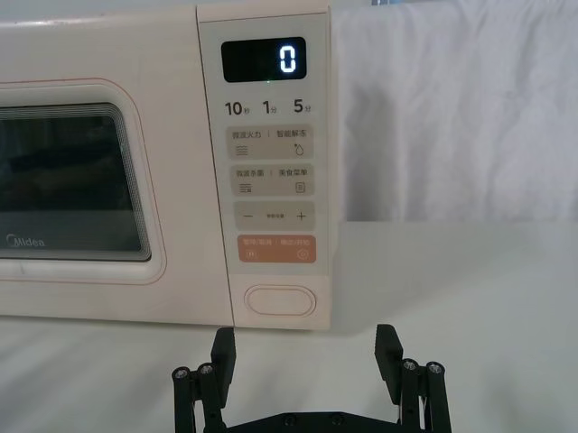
* **orange key pixel:** (277, 249)
* **cream keys position in the image:** (271, 172)
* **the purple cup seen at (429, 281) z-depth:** not visible
